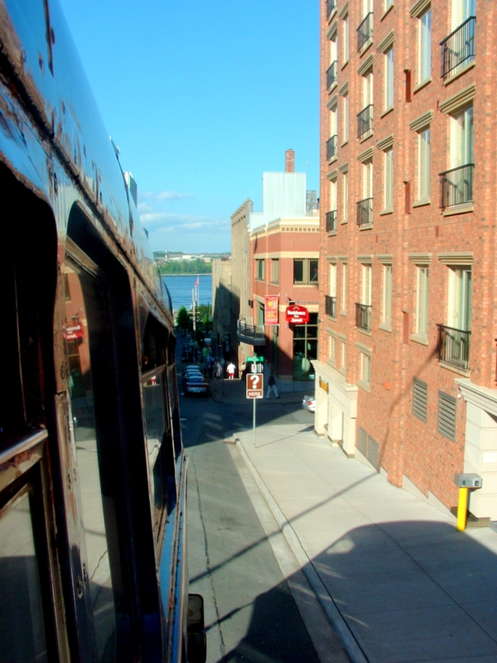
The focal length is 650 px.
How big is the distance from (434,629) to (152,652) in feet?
25.2

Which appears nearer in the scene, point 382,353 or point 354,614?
point 354,614

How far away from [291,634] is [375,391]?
35.6ft

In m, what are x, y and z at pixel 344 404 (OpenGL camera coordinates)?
(3.29, -2.51, -22.22)

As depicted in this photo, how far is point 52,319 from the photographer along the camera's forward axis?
4.18ft

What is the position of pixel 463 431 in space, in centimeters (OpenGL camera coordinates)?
(434, -202, -1312)

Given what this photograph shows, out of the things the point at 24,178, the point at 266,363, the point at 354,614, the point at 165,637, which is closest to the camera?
the point at 24,178

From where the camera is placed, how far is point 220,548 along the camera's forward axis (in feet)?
39.9

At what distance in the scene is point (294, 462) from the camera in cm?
2105

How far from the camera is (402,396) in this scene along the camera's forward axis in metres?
16.7

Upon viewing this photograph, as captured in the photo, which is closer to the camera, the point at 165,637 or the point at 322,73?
the point at 165,637

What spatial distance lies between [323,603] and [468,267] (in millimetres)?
7029

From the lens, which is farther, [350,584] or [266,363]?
[266,363]

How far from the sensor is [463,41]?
13094 millimetres

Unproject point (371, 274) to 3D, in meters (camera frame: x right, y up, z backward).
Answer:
(3.66, 1.68, -19.27)

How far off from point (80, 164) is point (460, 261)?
40.8ft

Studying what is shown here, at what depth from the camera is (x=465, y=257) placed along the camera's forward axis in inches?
504

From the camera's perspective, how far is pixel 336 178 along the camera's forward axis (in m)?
24.4

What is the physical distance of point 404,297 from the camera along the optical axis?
1619 cm

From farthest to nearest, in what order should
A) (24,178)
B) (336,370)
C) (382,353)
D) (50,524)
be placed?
(336,370)
(382,353)
(50,524)
(24,178)

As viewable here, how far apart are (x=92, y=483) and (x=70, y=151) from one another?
1010 mm

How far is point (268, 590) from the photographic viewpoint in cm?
1041

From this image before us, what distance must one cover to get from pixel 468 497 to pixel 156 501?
10738mm
